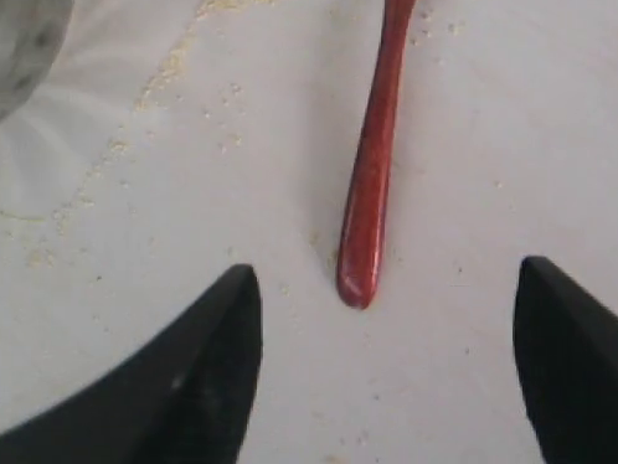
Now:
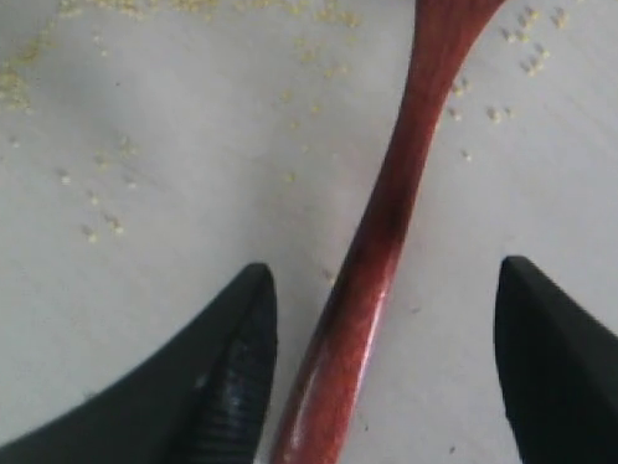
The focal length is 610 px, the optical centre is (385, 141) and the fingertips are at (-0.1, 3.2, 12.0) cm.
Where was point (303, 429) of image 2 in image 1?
[352, 252]
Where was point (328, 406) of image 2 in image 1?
[362, 233]
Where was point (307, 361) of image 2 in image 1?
[347, 203]
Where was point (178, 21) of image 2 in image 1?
[258, 9]
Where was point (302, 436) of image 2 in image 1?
[352, 256]
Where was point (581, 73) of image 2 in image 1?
out of view
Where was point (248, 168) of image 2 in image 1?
[306, 94]
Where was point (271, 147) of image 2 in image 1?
[317, 78]
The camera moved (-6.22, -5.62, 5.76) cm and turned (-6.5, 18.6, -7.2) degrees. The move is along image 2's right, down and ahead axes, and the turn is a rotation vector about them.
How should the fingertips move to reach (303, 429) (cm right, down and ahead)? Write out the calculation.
Same point in image 1: (352, 252)
Lens distortion: small
Without the rotation = (352, 252) rotated by (6.5, -18.6, 7.2) degrees = (134, 169)
Disparity in y = 169 - 429 = -260 px
Pixels from centre = 169 - 141 = 28 px
Depth = (focal length * move down - pixels from centre * move ahead) / disparity = (610 * (-5.62) - 28 * 5.76) / (-260) = (-3428.2 - 161.28) / (-260) = -3589.48 / (-260) = 13.8 cm
Right of the camera = (x - centre x) * depth / focal length = (303 - 385) * 13.8 / 610 = -1.9 cm
Down from the camera = (y - centre y) * depth / focal length = (429 - 141) * 13.8 / 610 = 6.5 cm
Offset = (right, down, depth) - fingertips = (-1.9, 6.5, 13.8) - (-0.1, 3.2, 12.0) = (-1.8, 3.3, 1.8) cm
Between the fingers? no
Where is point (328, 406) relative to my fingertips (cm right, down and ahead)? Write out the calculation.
Same point in image 1: (362, 233)
Lens distortion: small
Without the rotation = (362, 233) rotated by (6.5, -18.6, 7.2) degrees = (148, 150)
Disparity in y = 150 - 406 = -256 px
Pixels from centre = 150 - 141 = 9 px
Depth = (focal length * move down - pixels from centre * move ahead) / disparity = (610 * (-5.62) - 9 * 5.76) / (-256) = (-3428.2 - 51.84) / (-256) = -3480.04 / (-256) = 13.6 cm
Right of the camera = (x - centre x) * depth / focal length = (328 - 385) * 13.6 / 610 = -1.3 cm
Down from the camera = (y - centre y) * depth / focal length = (406 - 141) * 13.6 / 610 = 5.9 cm
Offset = (right, down, depth) - fingertips = (-1.3, 5.9, 13.6) - (-0.1, 3.2, 12.0) = (-1.2, 2.7, 1.6) cm
Between the fingers? no
